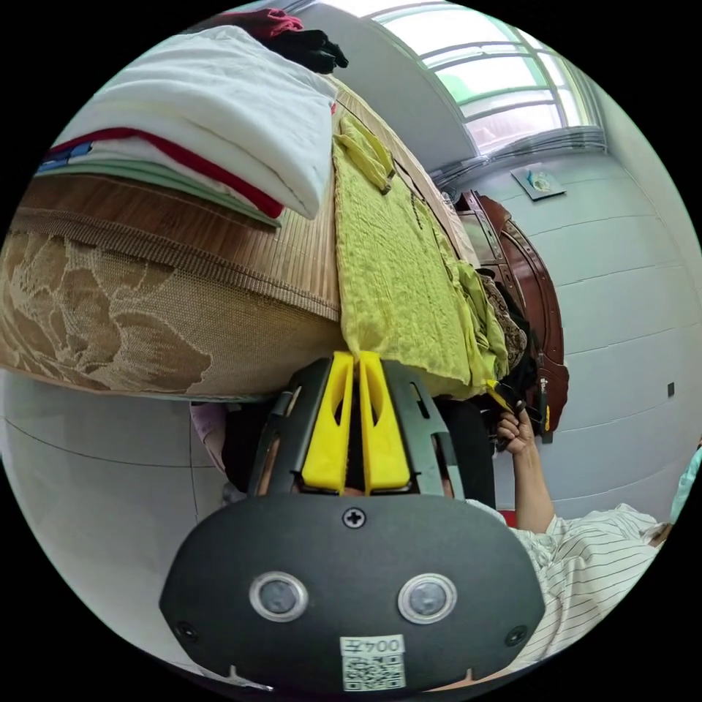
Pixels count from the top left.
Question: I want to know how far the shirt at (399, 270) is from point (464, 286).
Options: 107.5 centimetres | 215.1 centimetres | 152.1 centimetres | 76.0 centimetres
Answer: 76.0 centimetres

Question: Which is the more faraway one, point (341, 308) or the shirt at (399, 270)?
Options: the shirt at (399, 270) | point (341, 308)
Answer: the shirt at (399, 270)

Question: Give me the depth of point (385, 281).
Options: 48.8 centimetres | 29.8 centimetres | 130.7 centimetres | 79.8 centimetres
Answer: 29.8 centimetres

Question: For this image, is the camera closer to point (464, 286) or not, when compared with point (365, 306)?
Options: Yes | No
Answer: No

Question: If you measured straight from point (385, 281) to point (341, 308) with a ruler, what would you get?
Options: 12.6 centimetres | 28.4 centimetres | 18.9 centimetres
Answer: 12.6 centimetres

Question: Pick the farther one: point (486, 332) or point (449, 210).
Options: point (449, 210) | point (486, 332)
Answer: point (449, 210)

Question: How far does the camera sit from point (334, 313)?
Options: 20.5 centimetres | 36.9 centimetres
Answer: 20.5 centimetres

